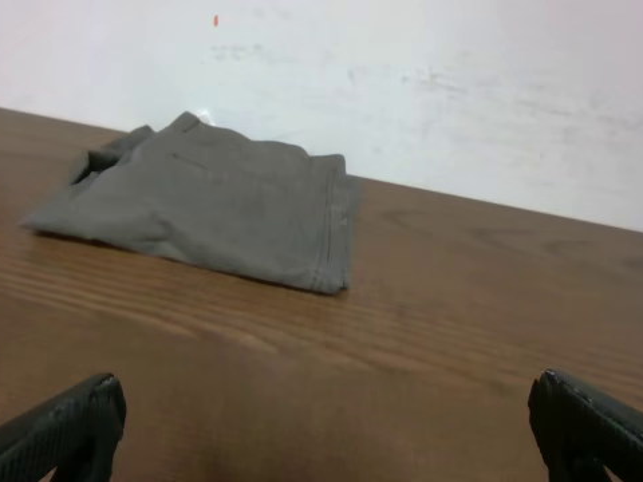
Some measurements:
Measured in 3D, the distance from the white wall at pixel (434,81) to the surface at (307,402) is 42.0cm.
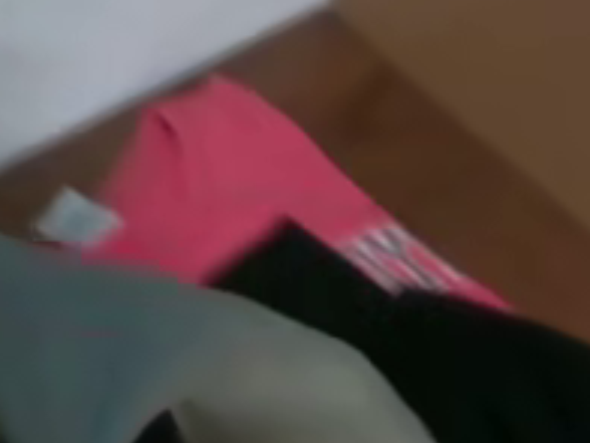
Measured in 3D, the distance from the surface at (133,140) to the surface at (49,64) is 9.1cm.
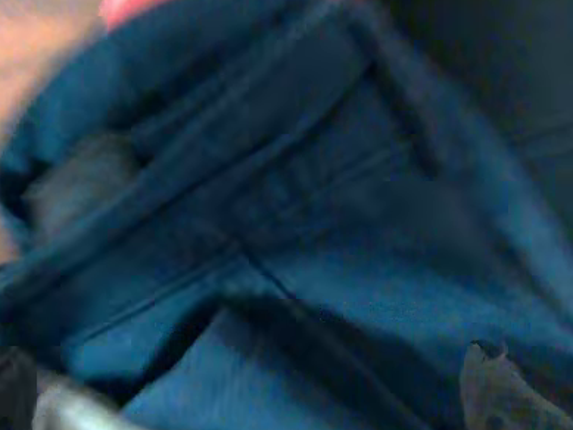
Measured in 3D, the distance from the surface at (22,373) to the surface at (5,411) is 0.8cm.
